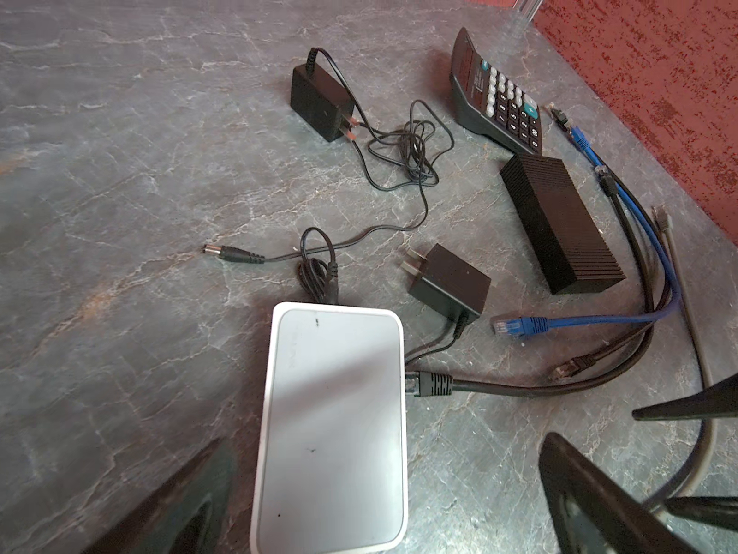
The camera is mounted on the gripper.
### Check if the counter at pixel (90, 240) is closer to camera than the black calculator at pixel (498, 100).
(A) No
(B) Yes
B

### Check if the spot at pixel (270, 395) is closer to camera than the table at pixel (90, 192).
(A) No
(B) Yes
B

### Check if the spot at pixel (284, 368) is closer to camera than the blue connector at pixel (521, 327).
(A) No
(B) Yes
B

### Check if the black adapter at pixel (450, 283) is closer to camera than the plug at pixel (430, 384).
(A) Yes
(B) No
B

### Check if the switch at pixel (330, 432) is closer to camera than the spot at pixel (699, 317).
(A) Yes
(B) No
A

### Check if the spot at pixel (580, 516) is closer to camera than the spot at pixel (331, 96).
(A) Yes
(B) No
A

### How far does the camera sit from the spot at pixel (181, 376)?
(A) 3.4 inches
(B) 6.7 inches
(C) 13.1 inches
B

### Estimate how far the spot at pixel (335, 224) lies from the counter at pixel (90, 240) in the physical scene.
(A) 5.7 inches
(B) 11.5 inches
A

